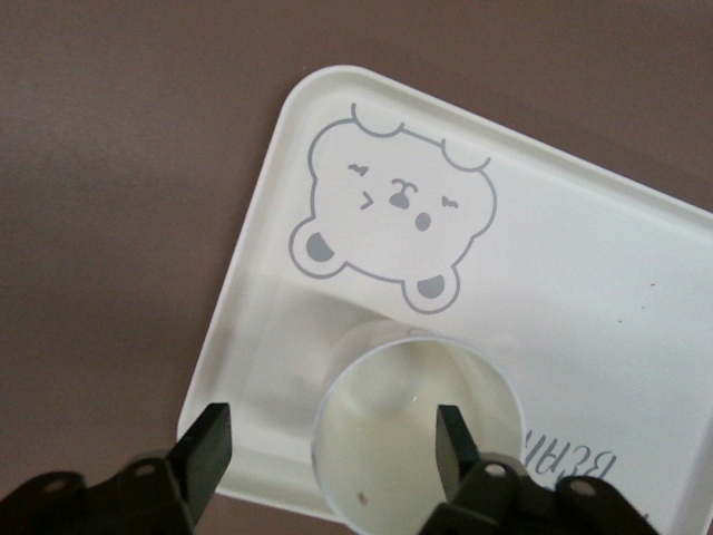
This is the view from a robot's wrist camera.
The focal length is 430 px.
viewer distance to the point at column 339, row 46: 0.218 m
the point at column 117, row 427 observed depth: 0.219 m
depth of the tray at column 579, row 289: 0.241 m
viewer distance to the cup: 0.208 m
